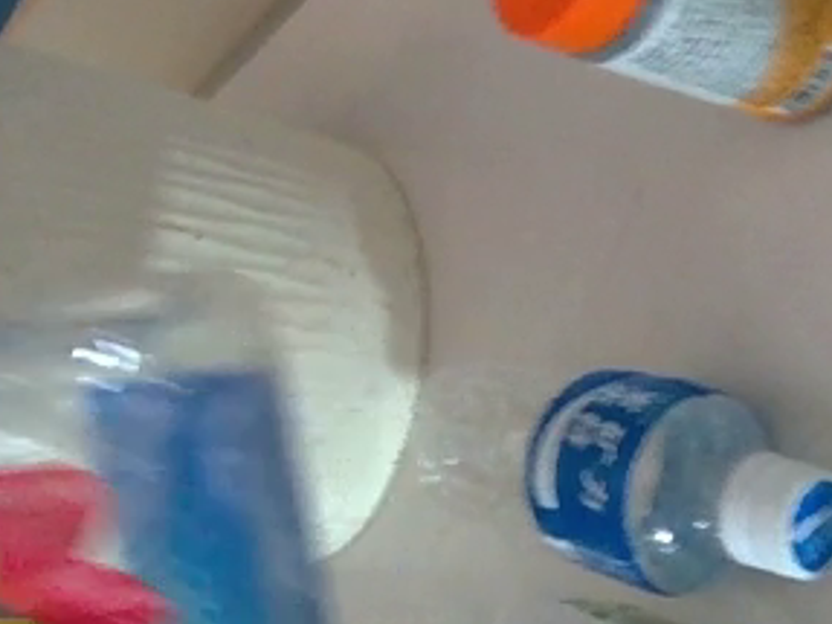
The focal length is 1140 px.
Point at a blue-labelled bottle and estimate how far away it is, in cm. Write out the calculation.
Position in the image: (653, 474)
Opposite edges: (649, 591), (723, 396)
Size in pixels = √((723 - 649)² + (591 - 396)²) = 209 px
True size ≈ 6.1 cm
Depth = focal length × true size / size in pixels = 1140 × 6.1 / 209 = 33.3 cm
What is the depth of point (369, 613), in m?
0.529
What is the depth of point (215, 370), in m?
0.185
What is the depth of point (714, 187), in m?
0.390
